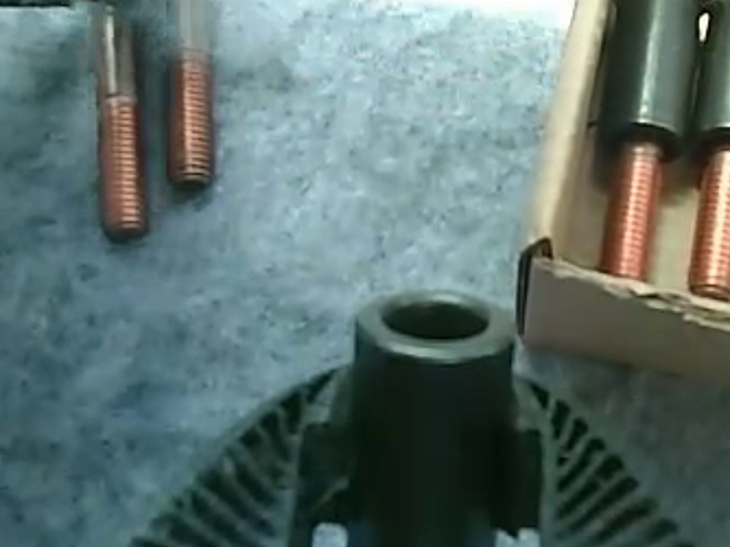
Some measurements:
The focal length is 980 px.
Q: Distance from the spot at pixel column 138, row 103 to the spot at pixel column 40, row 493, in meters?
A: around 0.080 meters
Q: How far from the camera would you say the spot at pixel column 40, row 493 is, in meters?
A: around 0.192 meters
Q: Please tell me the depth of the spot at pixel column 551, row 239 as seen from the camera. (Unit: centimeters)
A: around 14.6 centimeters
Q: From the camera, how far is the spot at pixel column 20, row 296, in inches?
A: around 8.1 inches
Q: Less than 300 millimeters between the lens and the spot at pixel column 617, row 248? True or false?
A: true
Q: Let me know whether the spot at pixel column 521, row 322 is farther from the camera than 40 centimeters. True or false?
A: false
